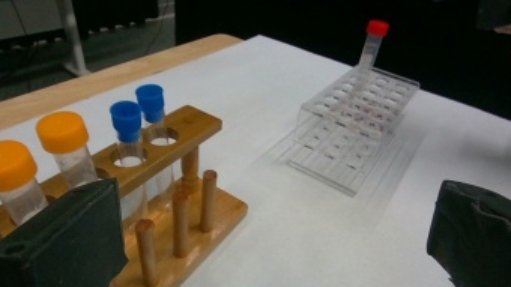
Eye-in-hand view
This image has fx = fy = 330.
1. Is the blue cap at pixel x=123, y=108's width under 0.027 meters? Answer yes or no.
Yes.
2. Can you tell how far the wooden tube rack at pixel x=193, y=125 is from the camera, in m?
Approximately 0.237 meters.
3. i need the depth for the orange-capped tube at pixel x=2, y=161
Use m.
Close to 0.130 meters.
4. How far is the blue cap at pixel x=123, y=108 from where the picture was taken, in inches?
The depth is 6.9 inches.
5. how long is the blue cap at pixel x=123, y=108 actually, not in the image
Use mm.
About 22 millimeters.
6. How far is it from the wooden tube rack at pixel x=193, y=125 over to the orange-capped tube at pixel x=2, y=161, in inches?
They're about 5.0 inches apart.
